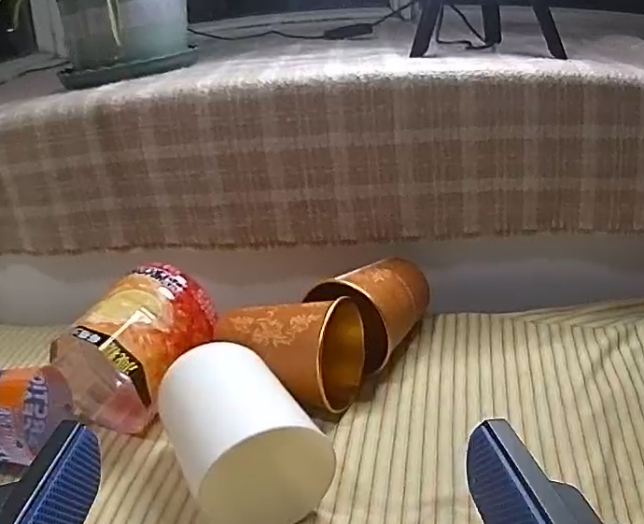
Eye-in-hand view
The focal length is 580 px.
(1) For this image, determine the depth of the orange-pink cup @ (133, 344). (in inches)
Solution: 13.1 in
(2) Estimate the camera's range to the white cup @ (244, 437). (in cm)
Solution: 25.0 cm
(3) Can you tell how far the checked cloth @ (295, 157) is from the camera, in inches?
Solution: 16.7 in
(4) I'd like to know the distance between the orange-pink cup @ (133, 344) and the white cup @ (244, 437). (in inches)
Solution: 4.7 in
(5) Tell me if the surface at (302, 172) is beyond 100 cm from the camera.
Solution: no
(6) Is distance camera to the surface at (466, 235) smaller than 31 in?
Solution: yes
